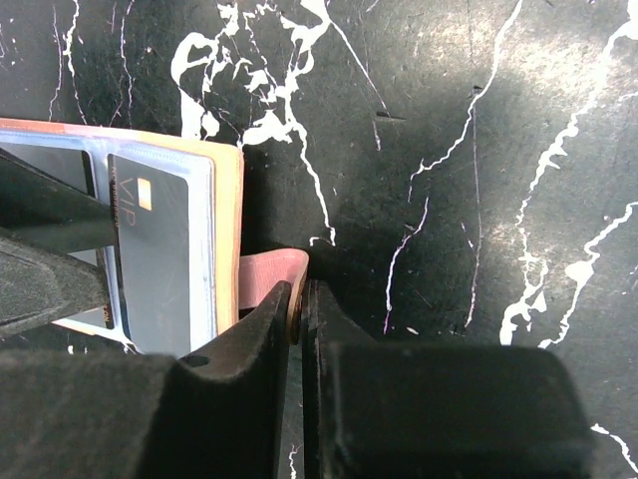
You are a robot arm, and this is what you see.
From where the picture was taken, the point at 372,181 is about 13.2 cm away.
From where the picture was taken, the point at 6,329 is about 10.8 cm away.
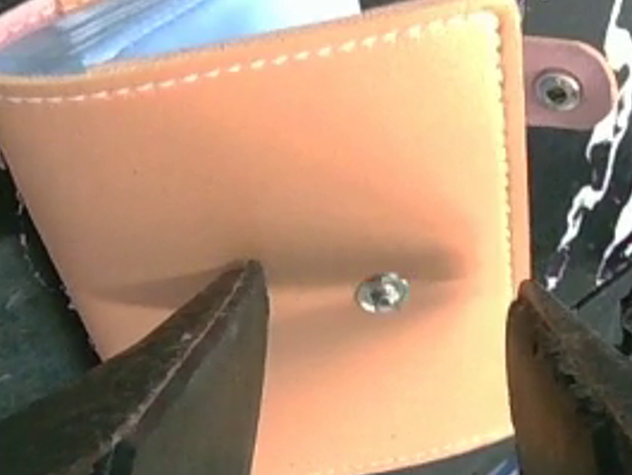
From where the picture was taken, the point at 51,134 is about 13.4 cm away.
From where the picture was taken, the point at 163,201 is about 14.0 cm away.
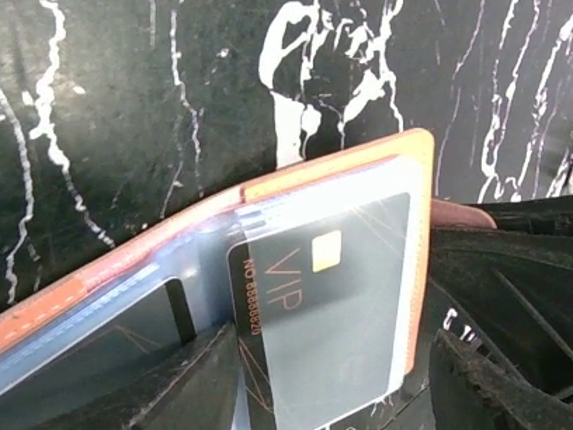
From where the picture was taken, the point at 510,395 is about 8.9 cm away.
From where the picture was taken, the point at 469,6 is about 18.8 cm away.
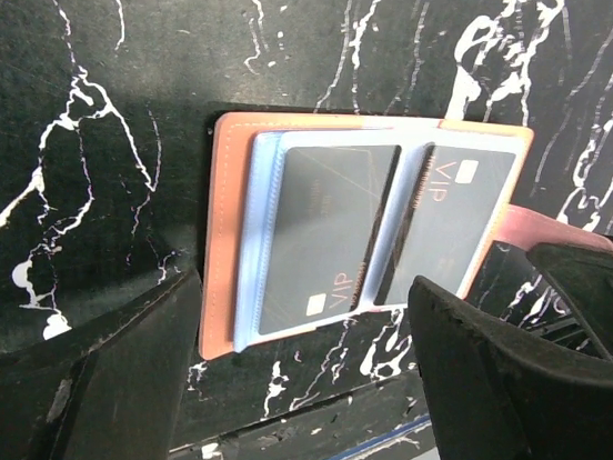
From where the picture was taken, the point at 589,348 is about 42.8 cm away.
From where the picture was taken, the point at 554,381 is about 6.2 cm away.
